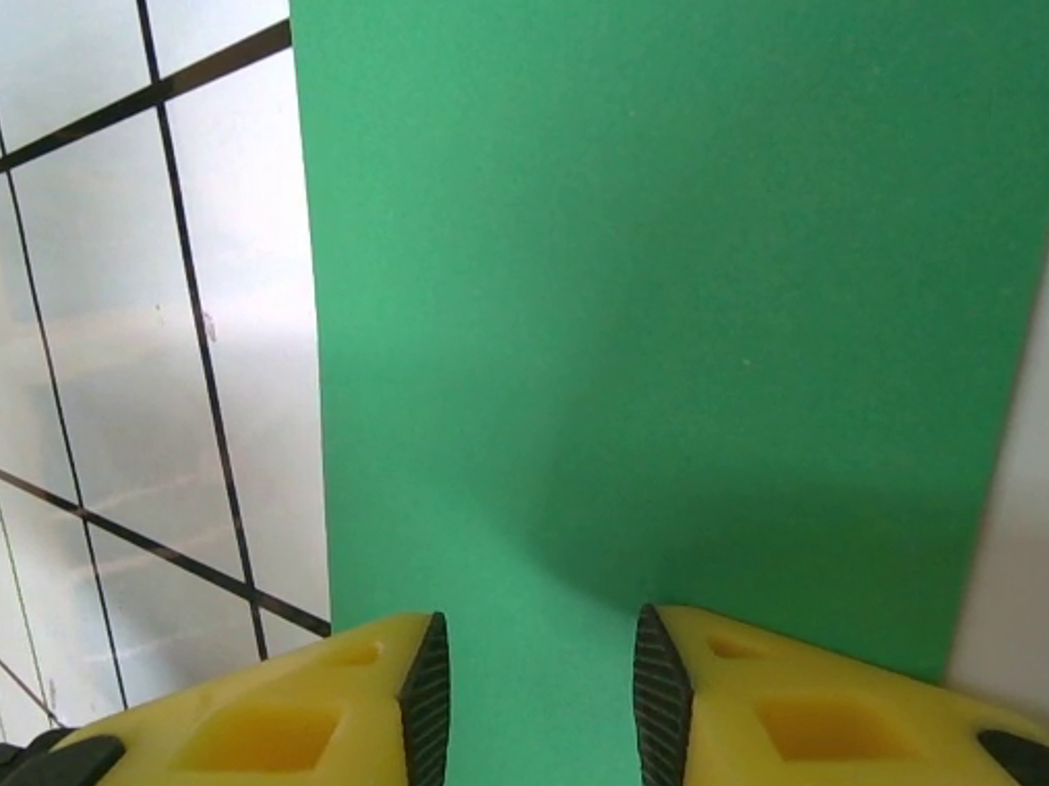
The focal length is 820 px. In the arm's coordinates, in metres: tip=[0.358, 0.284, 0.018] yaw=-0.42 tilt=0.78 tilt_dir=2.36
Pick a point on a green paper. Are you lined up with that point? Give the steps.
Green paper: pixel (687, 135)
Where the gripper would land if lowered vertically: (600, 618)
Gap right in the picture ≈ 0.013 m
Gap up in the picture ≈ 0.057 m
Picture right, in the arm's axes = (cos(yaw), sin(yaw)) = (cos(-0.42), sin(-0.42)) = (0.913, -0.408)
Picture up, in the arm's axes = (-sin(yaw), cos(yaw)) = (0.408, 0.913)
Move = gap right × picture right + gap up × picture up = 0.013 × (0.913, -0.408) + 0.057 × (0.408, 0.913) = (0.035, 0.047) m
Goal = tip + move = (0.358, 0.284) + (0.035, 0.047) = (0.393, 0.331) m
Length of the move = √(0.035² + 0.047²) = 0.059 m
Lined up (within 0.02 m)? 0.059 ≥ 0.02, so no
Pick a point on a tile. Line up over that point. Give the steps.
Tile: pixel (236, 125)
Where the gripper would land if lowered vertically: (600, 618)
Gap right in the picture ≈ -0.073 m
Gap up in the picture ≈ 0.063 m
Picture right, in the arm's axes = (cos(yaw), sin(yaw)) = (cos(-0.42), sin(-0.42)) = (0.913, -0.408)
Picture up, in the arm's axes = (-sin(yaw), cos(yaw)) = (0.408, 0.913)
Move = gap right × picture right + gap up × picture up = -0.073 × (0.913, -0.408) + 0.063 × (0.408, 0.913) = (-0.041, 0.087) m
Goal = tip + move = (0.358, 0.284) + (-0.041, 0.087) = (0.317, 0.371) m
Length of the move = √((-0.041)² + 0.087²) = 0.096 m
Already lined up (within 0.02 m)? 0.096 ≥ 0.02, so no
